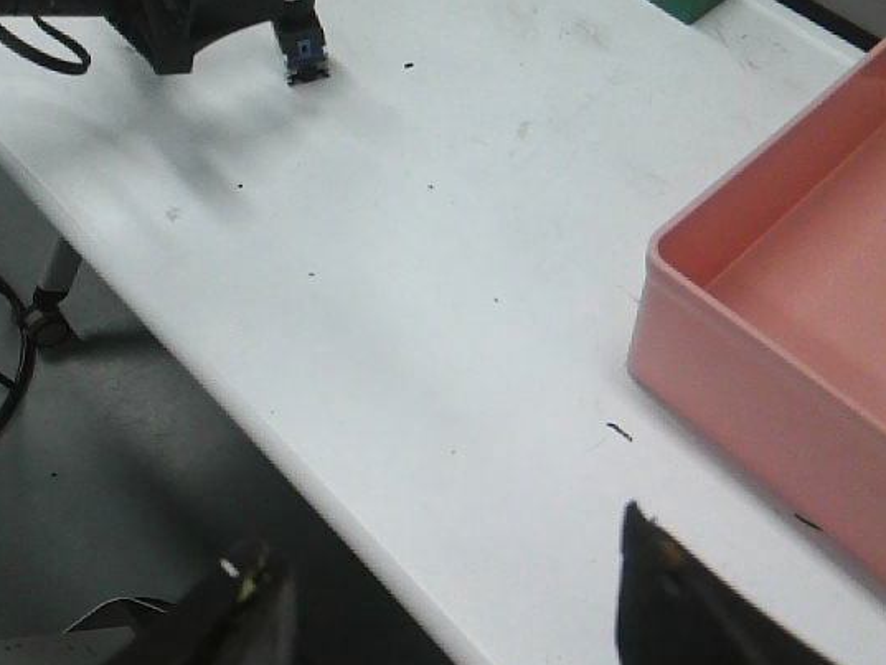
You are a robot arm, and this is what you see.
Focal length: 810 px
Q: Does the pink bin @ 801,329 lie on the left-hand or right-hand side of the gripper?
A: right
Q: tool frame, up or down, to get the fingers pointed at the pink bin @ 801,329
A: down
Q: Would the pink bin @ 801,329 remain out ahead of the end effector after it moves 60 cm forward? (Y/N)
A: N
